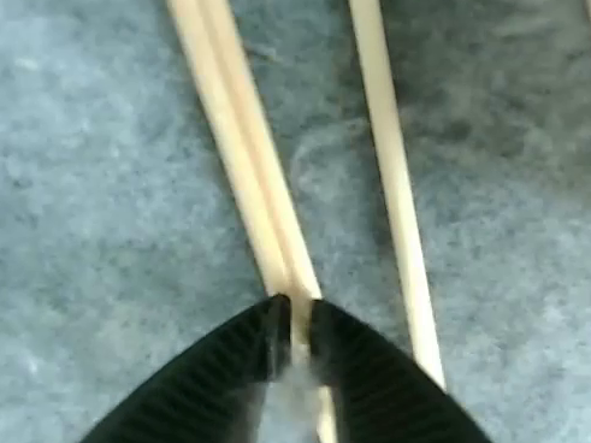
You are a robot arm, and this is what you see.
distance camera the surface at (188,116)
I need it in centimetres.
Approximately 11.7 centimetres.
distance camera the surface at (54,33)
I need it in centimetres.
Approximately 11.3 centimetres.
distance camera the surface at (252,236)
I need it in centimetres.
Approximately 12.3 centimetres.
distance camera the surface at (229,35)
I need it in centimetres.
Approximately 11.2 centimetres.
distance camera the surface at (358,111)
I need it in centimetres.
Approximately 11.7 centimetres.
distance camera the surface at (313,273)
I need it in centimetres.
Approximately 12.6 centimetres.
